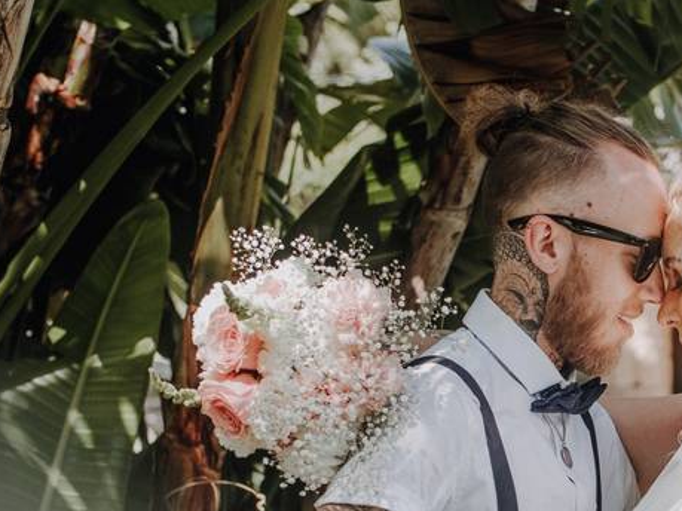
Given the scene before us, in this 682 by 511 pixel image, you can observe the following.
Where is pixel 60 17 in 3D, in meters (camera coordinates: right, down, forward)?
(-0.80, -0.68, 4.11)

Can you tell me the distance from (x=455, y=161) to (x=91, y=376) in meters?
1.07

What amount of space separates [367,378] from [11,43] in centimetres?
101

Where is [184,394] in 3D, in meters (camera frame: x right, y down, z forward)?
(-0.27, 0.24, 2.43)

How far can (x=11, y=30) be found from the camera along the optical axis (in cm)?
269

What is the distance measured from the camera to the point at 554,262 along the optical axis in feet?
7.67

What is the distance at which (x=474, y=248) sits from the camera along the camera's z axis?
13.4ft

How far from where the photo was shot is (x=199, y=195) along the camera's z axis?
3.88 meters

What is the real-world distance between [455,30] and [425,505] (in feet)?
5.14

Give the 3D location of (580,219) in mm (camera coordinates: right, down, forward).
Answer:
(388, -59, 2313)

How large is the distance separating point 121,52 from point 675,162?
15.9 ft

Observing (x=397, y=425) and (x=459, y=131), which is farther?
(x=459, y=131)

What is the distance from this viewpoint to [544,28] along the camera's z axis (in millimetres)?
3386

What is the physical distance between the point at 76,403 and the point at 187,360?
0.33 metres

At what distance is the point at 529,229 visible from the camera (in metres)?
2.35

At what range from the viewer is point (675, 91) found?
4.99 metres

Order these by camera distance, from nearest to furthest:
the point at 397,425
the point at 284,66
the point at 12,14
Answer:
the point at 397,425
the point at 12,14
the point at 284,66

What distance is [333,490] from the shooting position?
2132 mm

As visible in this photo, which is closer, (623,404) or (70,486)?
(623,404)

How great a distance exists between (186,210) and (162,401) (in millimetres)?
909

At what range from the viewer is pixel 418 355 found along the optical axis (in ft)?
7.91

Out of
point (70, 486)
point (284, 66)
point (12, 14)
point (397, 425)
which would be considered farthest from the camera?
point (284, 66)
